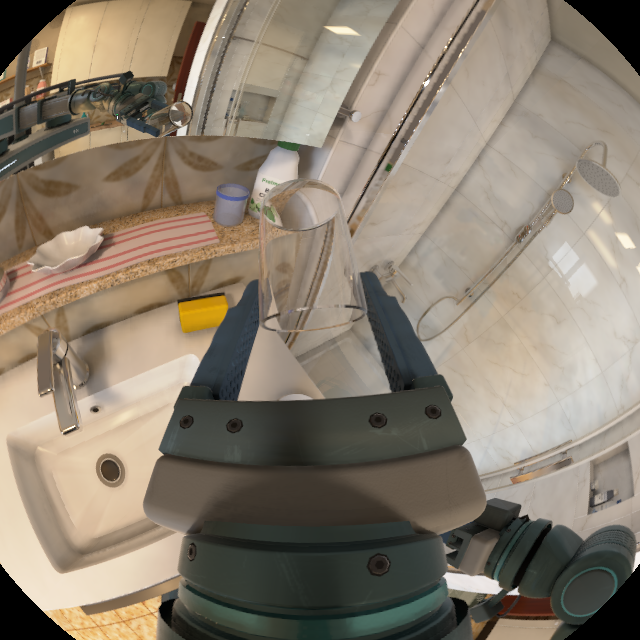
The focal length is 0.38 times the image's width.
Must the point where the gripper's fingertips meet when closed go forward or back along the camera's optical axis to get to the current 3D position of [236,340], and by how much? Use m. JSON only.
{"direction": "back", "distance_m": 0.061}

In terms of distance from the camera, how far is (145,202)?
1.199 ft

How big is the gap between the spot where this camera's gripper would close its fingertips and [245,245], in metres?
0.321

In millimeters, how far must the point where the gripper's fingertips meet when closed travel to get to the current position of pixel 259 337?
324

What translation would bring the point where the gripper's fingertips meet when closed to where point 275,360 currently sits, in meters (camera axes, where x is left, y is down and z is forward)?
(0.078, 0.100, 0.281)

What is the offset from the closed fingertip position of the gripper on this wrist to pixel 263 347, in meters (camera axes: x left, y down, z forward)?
(0.103, 0.076, 0.288)

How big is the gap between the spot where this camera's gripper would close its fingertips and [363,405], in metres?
0.117

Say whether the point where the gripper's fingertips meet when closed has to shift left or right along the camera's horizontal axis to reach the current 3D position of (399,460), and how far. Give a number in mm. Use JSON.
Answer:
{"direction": "right", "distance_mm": 23}

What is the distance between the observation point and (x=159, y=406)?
0.377 metres

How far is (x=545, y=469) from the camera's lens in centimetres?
32.3

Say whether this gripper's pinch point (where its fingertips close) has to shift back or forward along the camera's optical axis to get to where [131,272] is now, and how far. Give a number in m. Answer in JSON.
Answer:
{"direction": "forward", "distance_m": 0.129}

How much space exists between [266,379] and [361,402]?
1.250ft

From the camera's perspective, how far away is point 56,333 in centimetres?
19.2

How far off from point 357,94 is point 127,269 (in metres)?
0.511

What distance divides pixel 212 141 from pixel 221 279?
0.298 metres

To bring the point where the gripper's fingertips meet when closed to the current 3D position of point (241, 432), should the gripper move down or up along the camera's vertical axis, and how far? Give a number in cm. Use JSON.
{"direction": "down", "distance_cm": 5.2}

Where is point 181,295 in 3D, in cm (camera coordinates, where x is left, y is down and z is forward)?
(28.2, -5.0, 43.7)

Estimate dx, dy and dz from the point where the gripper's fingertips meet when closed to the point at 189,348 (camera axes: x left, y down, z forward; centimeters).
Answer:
(22.9, 7.5, 22.5)

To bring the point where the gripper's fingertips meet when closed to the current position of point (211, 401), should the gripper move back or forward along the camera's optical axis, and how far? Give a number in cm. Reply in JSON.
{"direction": "back", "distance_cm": 10.3}

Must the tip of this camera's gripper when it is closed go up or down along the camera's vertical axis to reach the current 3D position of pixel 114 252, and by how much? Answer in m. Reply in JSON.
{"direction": "up", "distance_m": 0.090}
